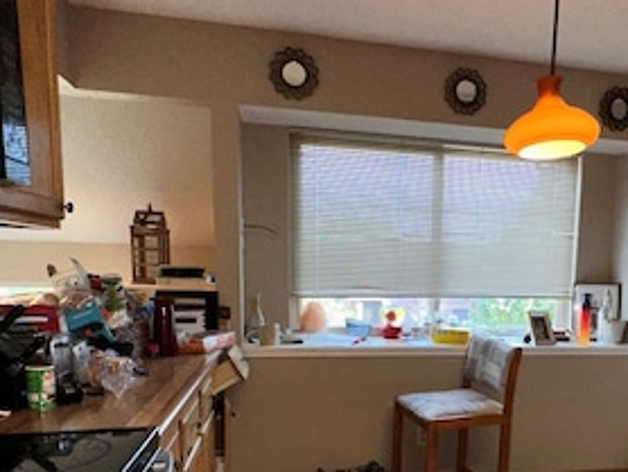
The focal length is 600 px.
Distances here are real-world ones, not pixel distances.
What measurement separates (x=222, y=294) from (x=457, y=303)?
1.39m

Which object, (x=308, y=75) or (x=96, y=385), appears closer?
(x=96, y=385)

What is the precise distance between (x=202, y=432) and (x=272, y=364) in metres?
0.84

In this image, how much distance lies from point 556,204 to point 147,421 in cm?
283

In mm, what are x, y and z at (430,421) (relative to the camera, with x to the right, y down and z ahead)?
(519, 830, 2509)

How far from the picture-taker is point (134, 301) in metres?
2.51

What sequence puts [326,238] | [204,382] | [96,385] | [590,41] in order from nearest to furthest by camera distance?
[96,385] → [204,382] → [590,41] → [326,238]

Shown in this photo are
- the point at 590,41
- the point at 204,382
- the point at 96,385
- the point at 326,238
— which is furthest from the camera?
the point at 326,238

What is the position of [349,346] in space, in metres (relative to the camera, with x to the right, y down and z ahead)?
(0.19, 0.59, 3.05)

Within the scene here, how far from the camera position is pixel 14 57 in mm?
1471

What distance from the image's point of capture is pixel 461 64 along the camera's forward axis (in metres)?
3.08

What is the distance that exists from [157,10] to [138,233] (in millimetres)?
1194

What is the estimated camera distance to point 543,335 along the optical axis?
316cm

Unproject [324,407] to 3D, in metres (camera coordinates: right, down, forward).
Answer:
(0.06, 0.90, 3.01)

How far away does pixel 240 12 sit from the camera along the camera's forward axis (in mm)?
2842

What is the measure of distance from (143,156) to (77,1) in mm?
905

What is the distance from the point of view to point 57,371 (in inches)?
70.5

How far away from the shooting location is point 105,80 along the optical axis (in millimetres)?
2899

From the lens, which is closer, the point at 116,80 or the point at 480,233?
the point at 116,80

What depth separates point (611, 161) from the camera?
350 centimetres

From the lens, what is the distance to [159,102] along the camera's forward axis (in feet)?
10.4

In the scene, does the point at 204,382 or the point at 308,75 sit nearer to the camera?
the point at 204,382

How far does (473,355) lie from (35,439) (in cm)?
212
